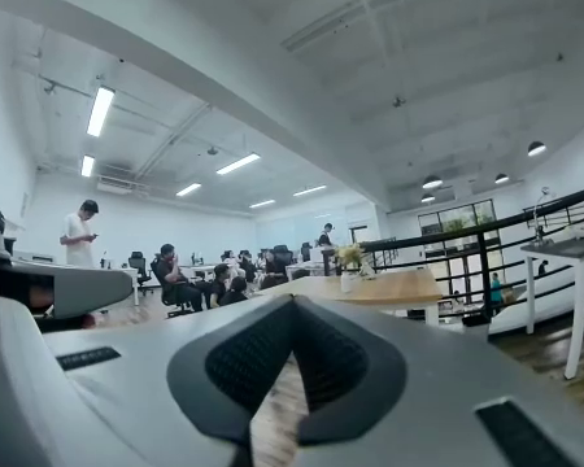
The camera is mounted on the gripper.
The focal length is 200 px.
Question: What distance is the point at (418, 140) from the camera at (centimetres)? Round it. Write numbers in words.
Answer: four hundred forty-one centimetres

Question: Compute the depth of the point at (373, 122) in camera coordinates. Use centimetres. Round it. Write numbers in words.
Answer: three hundred seventy-one centimetres

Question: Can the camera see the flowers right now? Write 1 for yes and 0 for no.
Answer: 1

